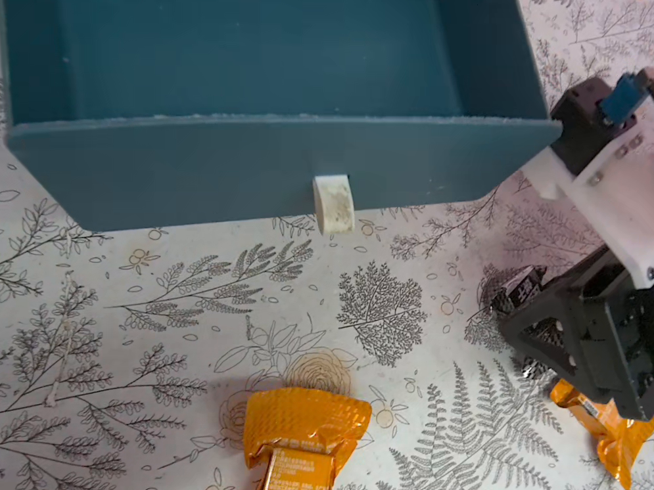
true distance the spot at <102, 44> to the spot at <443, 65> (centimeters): 20
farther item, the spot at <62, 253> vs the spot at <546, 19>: spot at <546, 19>
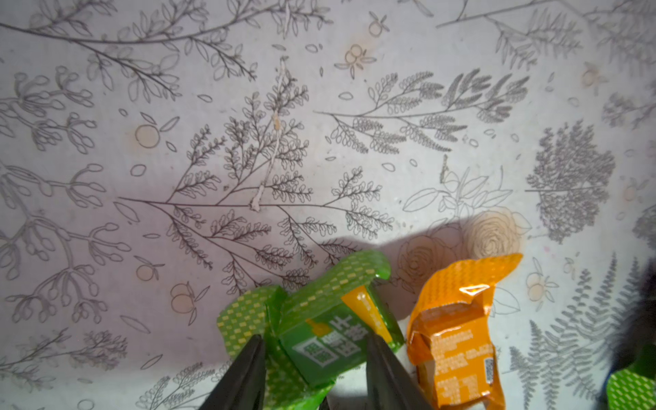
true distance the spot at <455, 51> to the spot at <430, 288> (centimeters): 10
